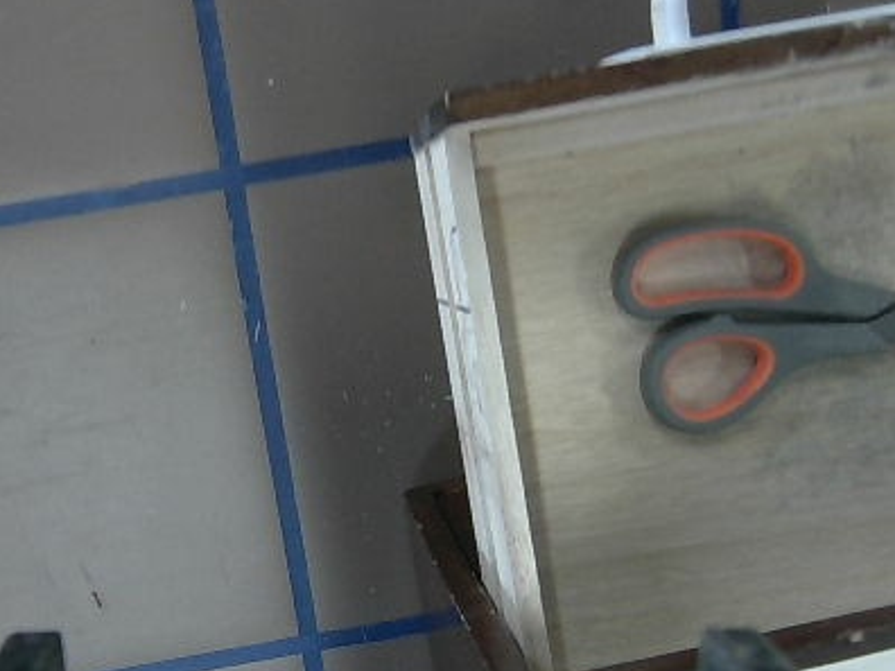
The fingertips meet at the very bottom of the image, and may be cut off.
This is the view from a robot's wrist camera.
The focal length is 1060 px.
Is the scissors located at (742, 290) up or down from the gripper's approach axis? Up.
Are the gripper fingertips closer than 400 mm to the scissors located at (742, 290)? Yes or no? Yes.
